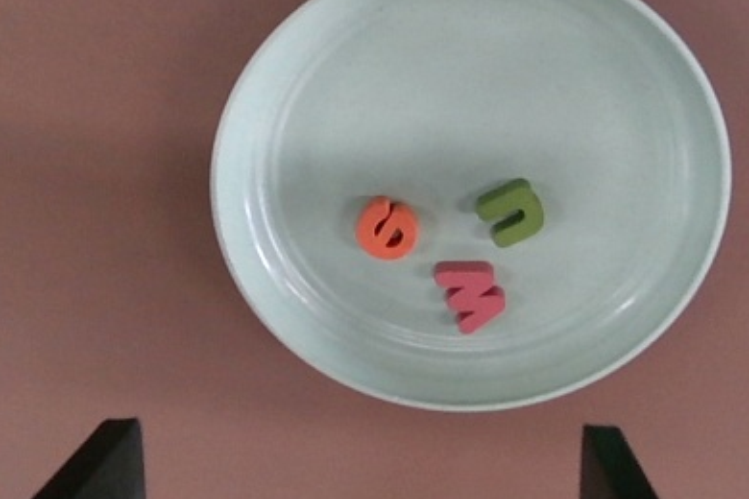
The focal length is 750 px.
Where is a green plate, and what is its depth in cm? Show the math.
Location: (605, 89)
Endpoints: (212, 179), (730, 179)
Apparent span = 730 - 212 = 518 px
True span ≈ 19.5 cm
Depth = focal length · true span / apparent span = 750 · 19.5 / 518 = 28.2 cm
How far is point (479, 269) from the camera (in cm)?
31.6
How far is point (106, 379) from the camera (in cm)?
35.9
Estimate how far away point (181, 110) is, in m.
0.301
